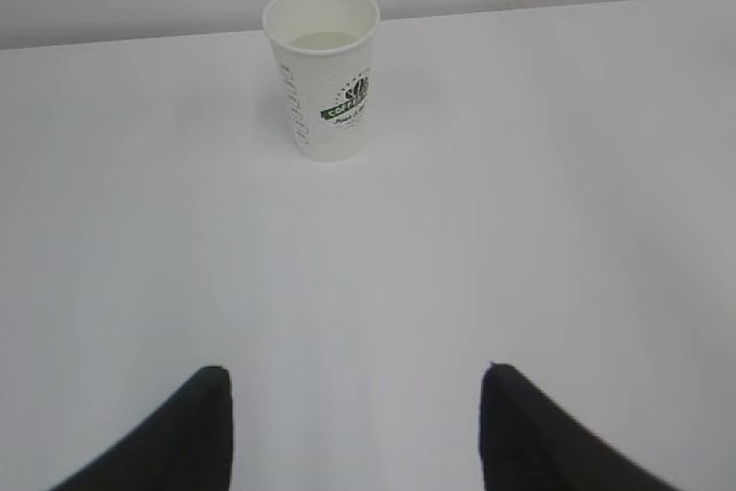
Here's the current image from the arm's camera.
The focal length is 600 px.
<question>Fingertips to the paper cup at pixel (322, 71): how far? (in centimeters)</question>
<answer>34.6 centimeters in a straight line.</answer>
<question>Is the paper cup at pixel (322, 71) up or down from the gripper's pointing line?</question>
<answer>You'd move up.</answer>
